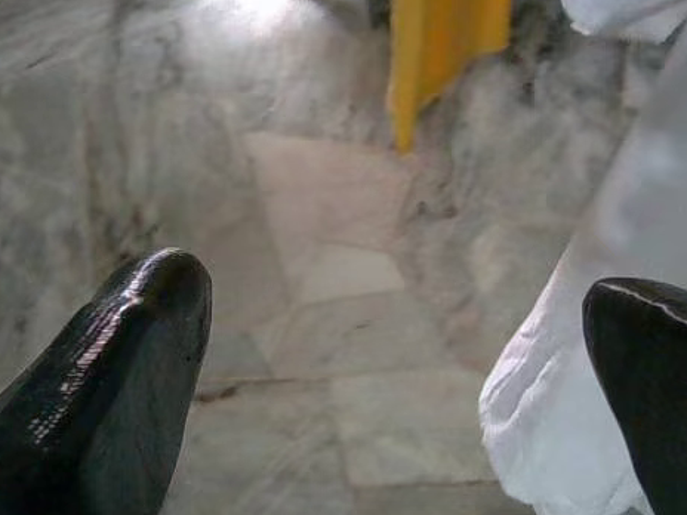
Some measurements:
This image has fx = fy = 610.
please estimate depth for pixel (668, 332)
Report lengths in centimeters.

7.7 cm

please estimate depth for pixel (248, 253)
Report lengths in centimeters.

96.6 cm

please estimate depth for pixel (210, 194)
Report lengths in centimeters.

104.6 cm

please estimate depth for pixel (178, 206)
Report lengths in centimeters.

104.2 cm

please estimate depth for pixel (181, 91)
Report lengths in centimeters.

122.0 cm

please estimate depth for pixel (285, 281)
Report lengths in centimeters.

92.6 cm

